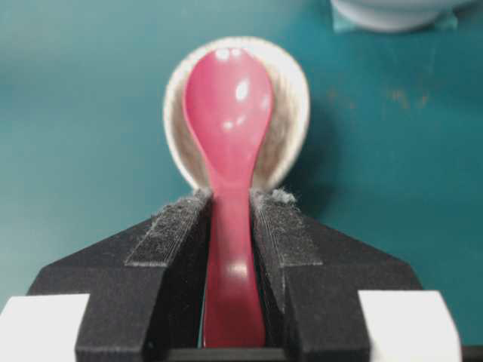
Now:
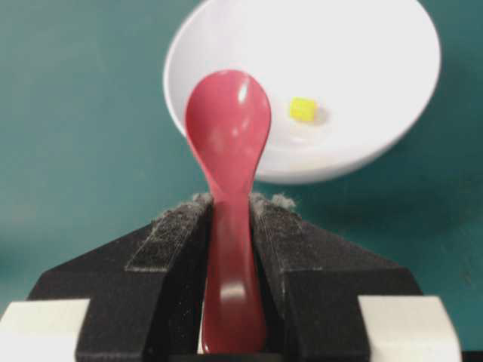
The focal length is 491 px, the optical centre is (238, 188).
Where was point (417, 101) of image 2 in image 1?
out of view
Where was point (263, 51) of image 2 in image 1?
out of view
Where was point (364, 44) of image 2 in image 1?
out of view
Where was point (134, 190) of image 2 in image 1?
[177, 32]
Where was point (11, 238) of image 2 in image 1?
[20, 62]
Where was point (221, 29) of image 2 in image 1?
out of view
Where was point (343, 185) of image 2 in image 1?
[430, 52]
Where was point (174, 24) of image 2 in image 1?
out of view
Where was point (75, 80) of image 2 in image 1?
out of view
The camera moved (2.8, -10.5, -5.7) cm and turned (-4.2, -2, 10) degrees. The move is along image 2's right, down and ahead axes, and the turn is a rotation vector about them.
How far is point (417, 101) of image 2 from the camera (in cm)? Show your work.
Same point in image 1: out of view, so can't triangulate
Estimated depth ~ 25.1 cm
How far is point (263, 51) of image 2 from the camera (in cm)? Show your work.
Same point in image 1: out of view, so can't triangulate
Estimated depth ~ 33.7 cm
